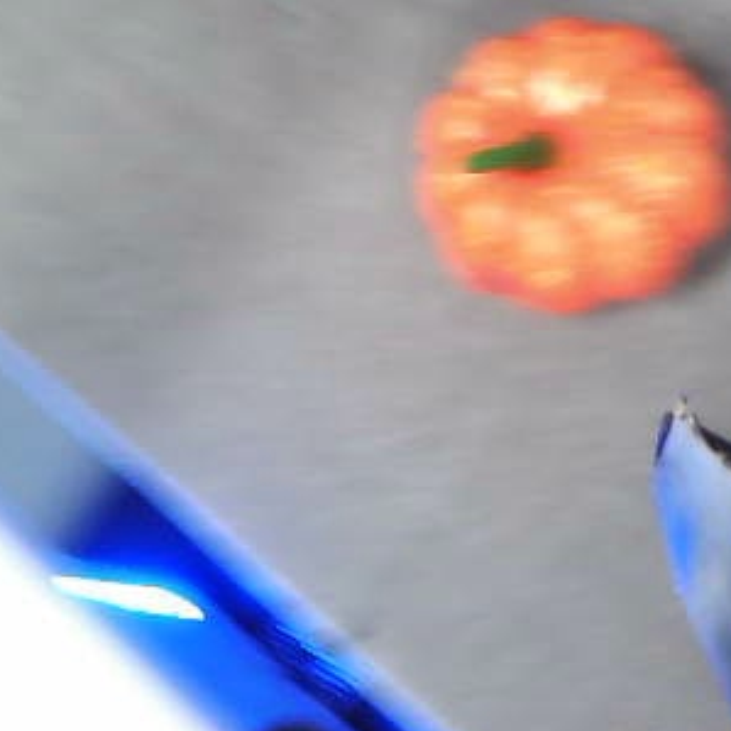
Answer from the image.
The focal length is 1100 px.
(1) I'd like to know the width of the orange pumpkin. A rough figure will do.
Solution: Approximately 8cm
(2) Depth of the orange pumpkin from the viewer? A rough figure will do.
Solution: Approximately 29cm
